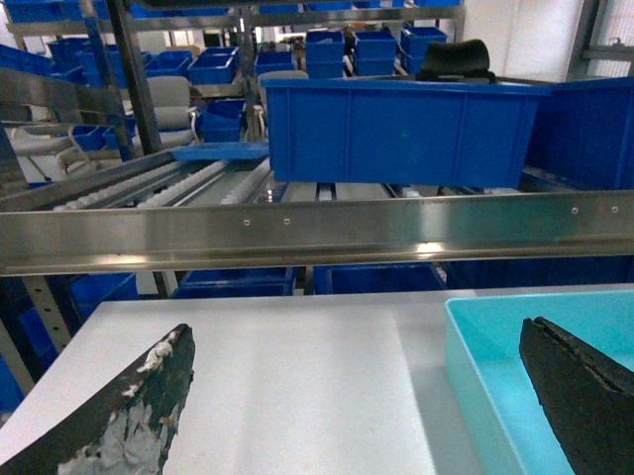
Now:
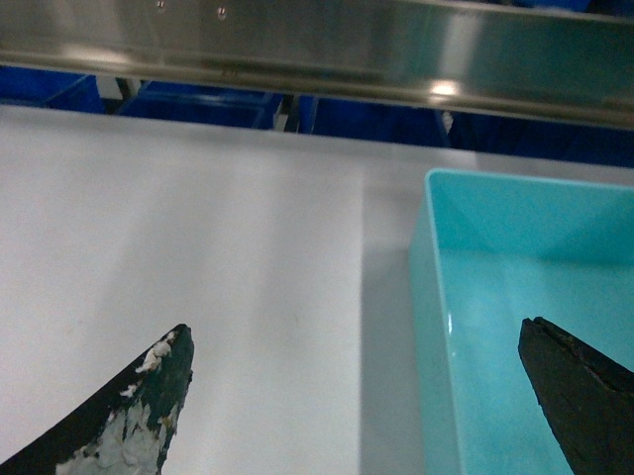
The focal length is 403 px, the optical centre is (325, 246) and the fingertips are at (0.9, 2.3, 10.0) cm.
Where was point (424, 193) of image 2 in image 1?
[447, 316]
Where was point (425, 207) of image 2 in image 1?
[452, 326]
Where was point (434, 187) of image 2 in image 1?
[454, 311]
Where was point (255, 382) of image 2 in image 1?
[343, 472]
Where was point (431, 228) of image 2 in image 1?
[461, 340]
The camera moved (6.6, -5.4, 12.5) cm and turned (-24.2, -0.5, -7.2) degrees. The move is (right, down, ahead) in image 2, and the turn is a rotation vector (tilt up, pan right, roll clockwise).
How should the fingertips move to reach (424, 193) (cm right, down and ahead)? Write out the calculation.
Same point in image 1: (447, 316)
Lens distortion: small
Without the rotation = (447, 316) rotated by (24.2, 0.5, 7.2) degrees = (453, 159)
Disparity in y = 159 - 193 = -34 px
Pixels from centre = 159 - 246 = -87 px
Depth = (focal length * move down - pixels from centre * move ahead) / disparity = (403 * (-5.4) - (-87) * 12.5) / (-34) = (-2176.2 - (-1087.5)) / (-34) = -1088.7 / (-34) = 32.0 cm
Right of the camera = (x - centre x) * depth / focal length = (424 - 325) * 32.0 / 403 = 7.9 cm
Down from the camera = (y - centre y) * depth / focal length = (193 - 246) * 32.0 / 403 = -4.2 cm
Offset = (right, down, depth) - fingertips = (7.9, -4.2, 32.0) - (0.9, 2.3, 10.0) = (7.0, -6.5, 22.0) cm
Between the fingers? no
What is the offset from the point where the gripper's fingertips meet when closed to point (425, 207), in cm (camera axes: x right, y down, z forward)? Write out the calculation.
Same point in image 1: (452, 326)
Lens distortion: small
Without the rotation = (452, 326) rotated by (24.2, 0.5, 7.2) degrees = (455, 169)
Disparity in y = 169 - 207 = -38 px
Pixels from centre = 169 - 246 = -77 px
Depth = (focal length * move down - pixels from centre * move ahead) / disparity = (403 * (-5.4) - (-77) * 12.5) / (-38) = (-2176.2 - (-962.5)) / (-38) = -1213.7 / (-38) = 31.9 cm
Right of the camera = (x - centre x) * depth / focal length = (425 - 325) * 31.9 / 403 = 7.9 cm
Down from the camera = (y - centre y) * depth / focal length = (207 - 246) * 31.9 / 403 = -3.1 cm
Offset = (right, down, depth) - fingertips = (7.9, -3.1, 31.9) - (0.9, 2.3, 10.0) = (7.0, -5.4, 21.9) cm
Between the fingers? no
